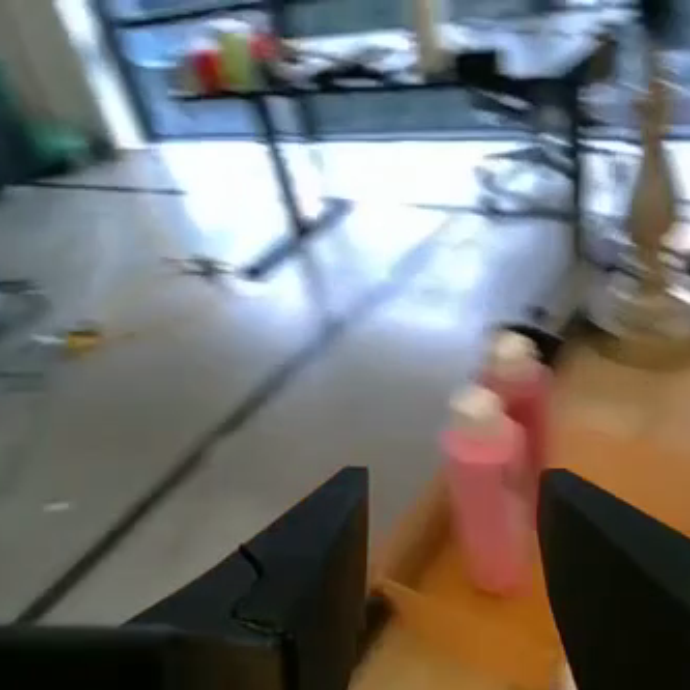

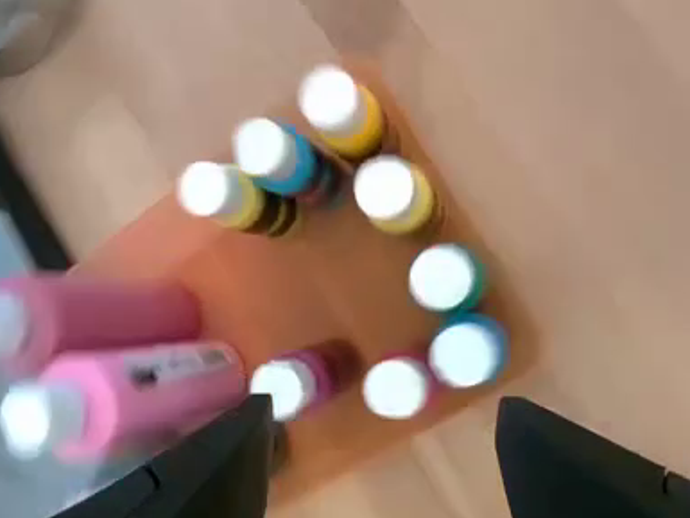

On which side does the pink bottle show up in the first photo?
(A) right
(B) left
A
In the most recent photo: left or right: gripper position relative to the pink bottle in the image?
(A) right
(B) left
A
